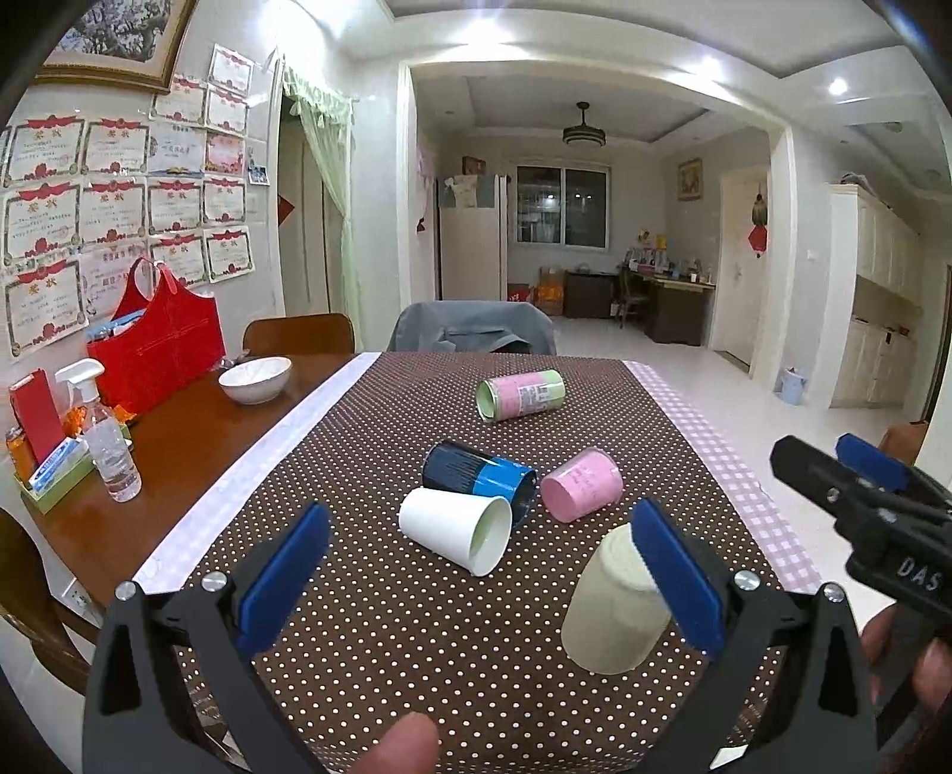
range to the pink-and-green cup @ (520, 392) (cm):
56
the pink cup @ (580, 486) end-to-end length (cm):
9
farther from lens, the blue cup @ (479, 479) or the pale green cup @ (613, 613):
blue cup
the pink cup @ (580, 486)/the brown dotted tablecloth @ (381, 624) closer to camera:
brown dotted tablecloth
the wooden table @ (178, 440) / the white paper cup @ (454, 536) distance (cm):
58
